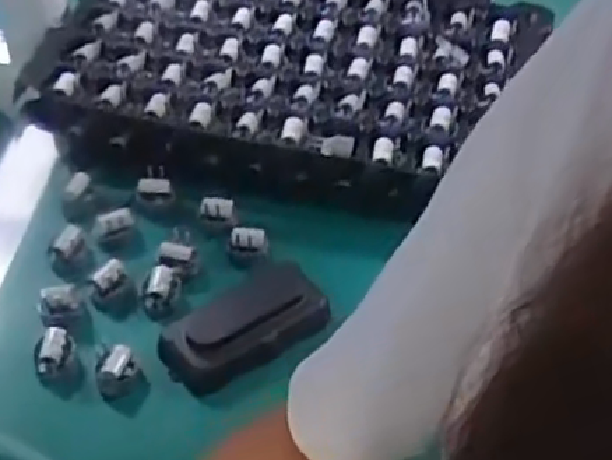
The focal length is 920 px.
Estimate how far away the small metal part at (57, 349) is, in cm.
55.3
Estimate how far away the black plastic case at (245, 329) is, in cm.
57.4
